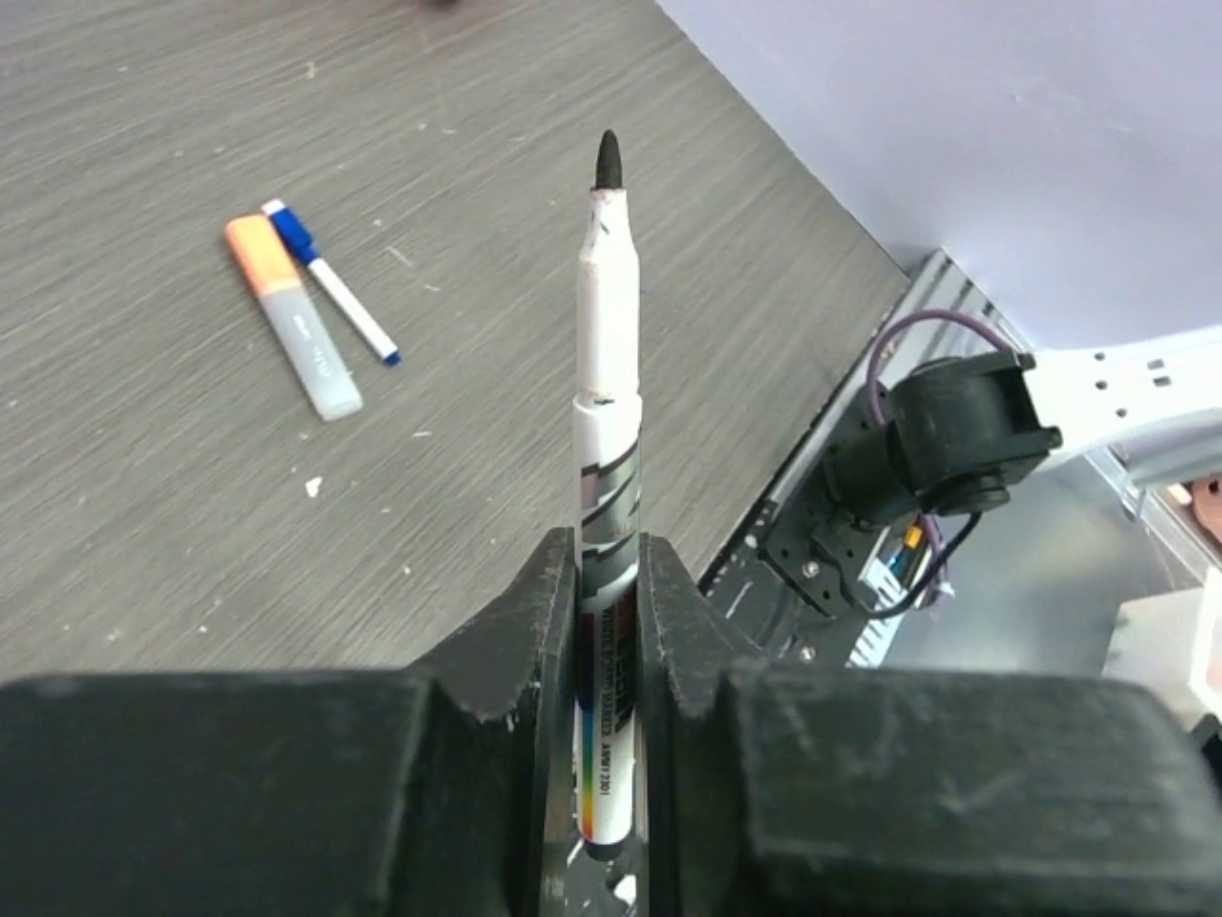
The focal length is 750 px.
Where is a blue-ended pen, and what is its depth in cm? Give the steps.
Pixel: (294, 237)
Edges: (269, 203), (392, 364)
Size in pixels = sqrt((392 - 269)^2 + (364 - 203)^2) = 203 px
True size: about 10.9 cm
Distance from the camera = focal length * true size / size in pixels = 750 * 10.9 / 203 = 40.3 cm
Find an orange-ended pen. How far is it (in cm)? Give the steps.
Pixel: (252, 237)
Edges: (242, 218), (345, 416)
Size in pixels = sqrt((345 - 242)^2 + (416 - 218)^2) = 223 px
True size: about 11.8 cm
Distance from the camera = focal length * true size / size in pixels = 750 * 11.8 / 223 = 39.7 cm
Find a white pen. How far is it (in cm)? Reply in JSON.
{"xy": [608, 268], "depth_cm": 9.7}
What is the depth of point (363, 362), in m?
0.410
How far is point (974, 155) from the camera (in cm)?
63.8
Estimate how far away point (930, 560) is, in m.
0.560
